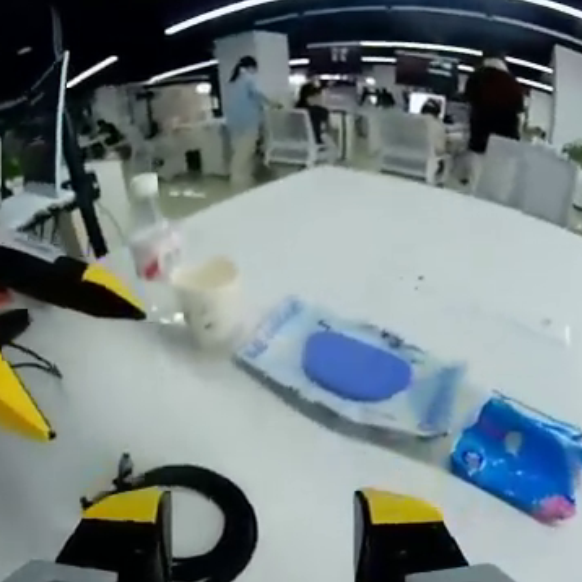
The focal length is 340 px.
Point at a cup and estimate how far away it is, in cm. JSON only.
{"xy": [208, 291], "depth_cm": 31.3}
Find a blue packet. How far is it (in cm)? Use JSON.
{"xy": [522, 454], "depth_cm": 20.7}
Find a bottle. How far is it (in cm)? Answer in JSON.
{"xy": [155, 243], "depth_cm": 34.0}
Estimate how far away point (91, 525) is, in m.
0.07
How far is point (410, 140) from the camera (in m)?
2.16
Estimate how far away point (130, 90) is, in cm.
390.3
